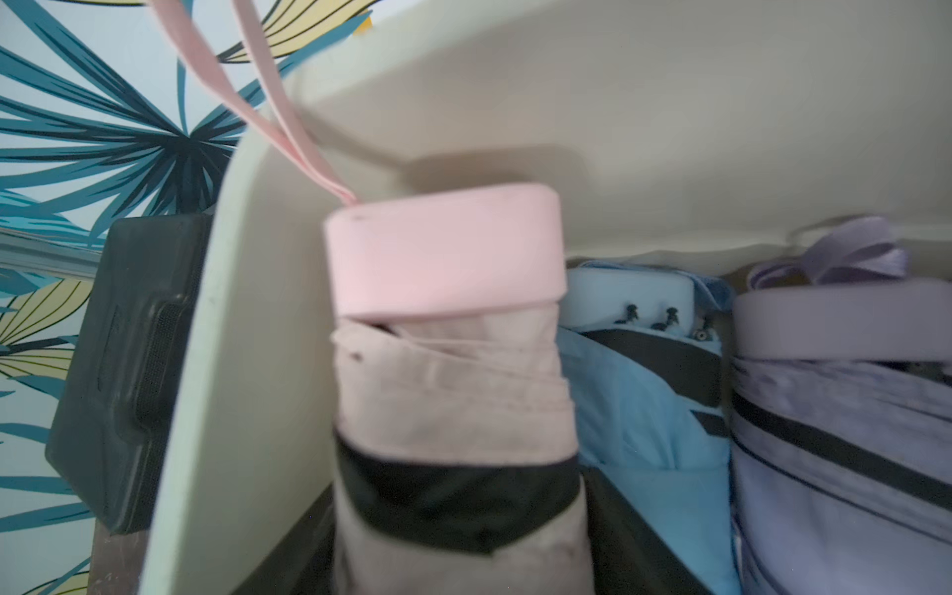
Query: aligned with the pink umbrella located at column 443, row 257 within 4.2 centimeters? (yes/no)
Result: No
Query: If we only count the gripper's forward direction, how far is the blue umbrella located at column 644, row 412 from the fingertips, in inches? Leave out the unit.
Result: 0.8
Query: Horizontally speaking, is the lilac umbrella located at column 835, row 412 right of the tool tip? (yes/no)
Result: Yes
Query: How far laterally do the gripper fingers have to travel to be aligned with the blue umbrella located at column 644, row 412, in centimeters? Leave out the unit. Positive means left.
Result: -5.8
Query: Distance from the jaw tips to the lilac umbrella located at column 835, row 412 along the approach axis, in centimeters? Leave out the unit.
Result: 1.4
